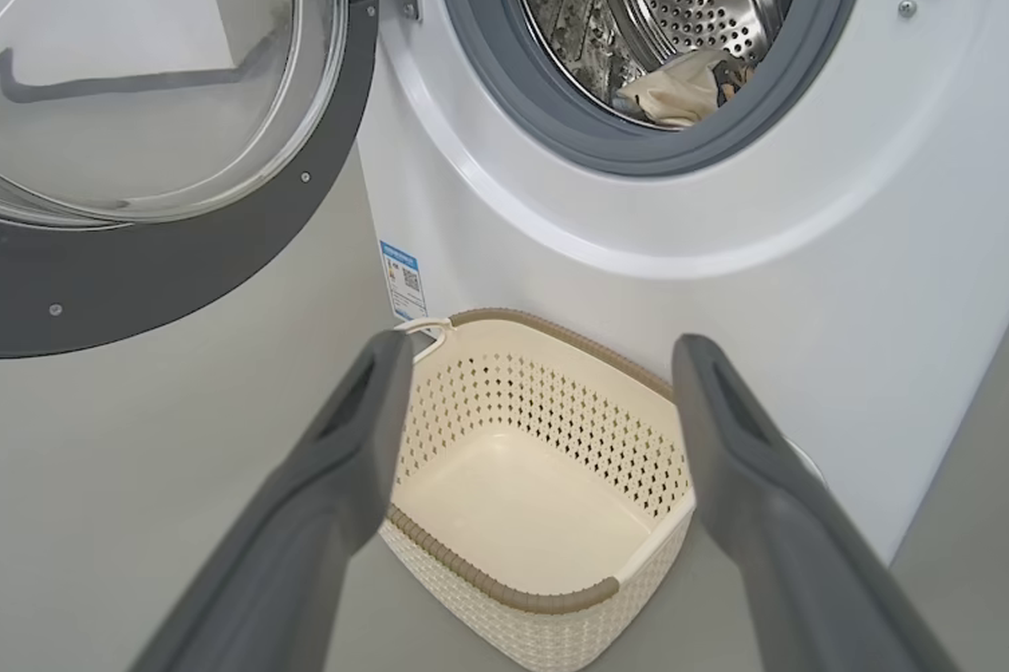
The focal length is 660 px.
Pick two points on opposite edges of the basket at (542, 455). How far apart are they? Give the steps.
Actual span: about 25.7 cm
Opposite edges: (523, 665), (555, 325)
Span in pixels = sqrt((555 - 523)^2 + (665 - 325)^2) = 342 px
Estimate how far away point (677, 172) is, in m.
0.46
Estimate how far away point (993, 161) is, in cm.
31.2
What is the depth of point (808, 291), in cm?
41.0
